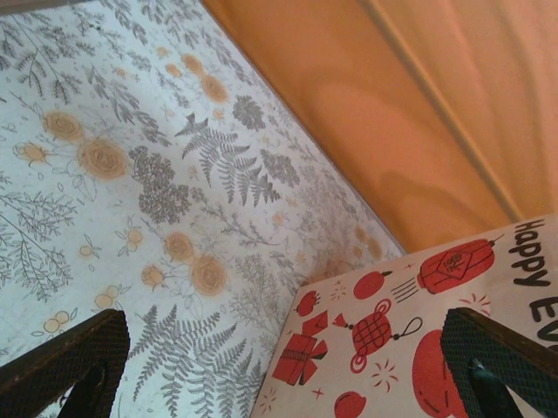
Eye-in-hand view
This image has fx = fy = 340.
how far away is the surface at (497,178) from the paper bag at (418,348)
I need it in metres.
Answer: ~0.422 m
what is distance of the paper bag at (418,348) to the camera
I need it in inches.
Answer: Approximately 9.4 in.
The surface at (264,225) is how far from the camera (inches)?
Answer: About 16.5 in from the camera.
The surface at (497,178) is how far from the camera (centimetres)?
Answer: Its depth is about 54.2 cm.
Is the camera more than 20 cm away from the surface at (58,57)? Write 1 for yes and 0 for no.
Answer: 1
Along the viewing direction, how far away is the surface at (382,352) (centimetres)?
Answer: Estimated at 25.6 cm.
